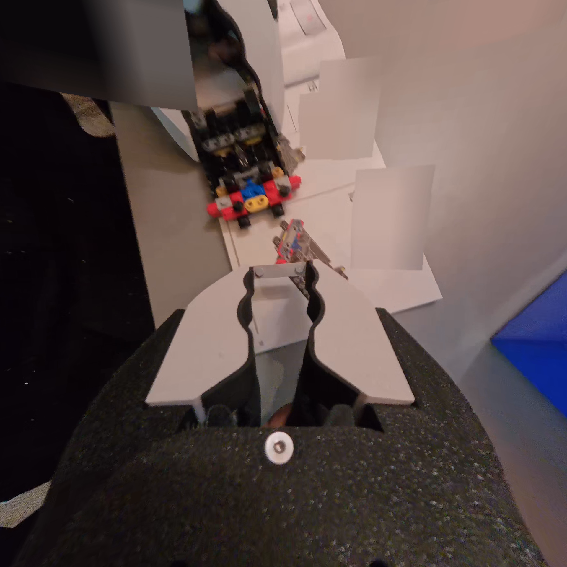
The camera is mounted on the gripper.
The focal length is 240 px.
the surface at <222, 401> depth estimate (centimeters) = 6.8
the surface at <301, 292> depth estimate (centimeters) = 16.2
the surface at <549, 143> depth estimate (centimeters) = 17.1
the surface at <529, 288> depth estimate (centimeters) = 15.5
the surface at <301, 14> depth estimate (centimeters) = 19.9
the surface at <443, 515> depth estimate (centimeters) = 4.1
estimated depth of the surface at <60, 402> (centimeters) = 19.4
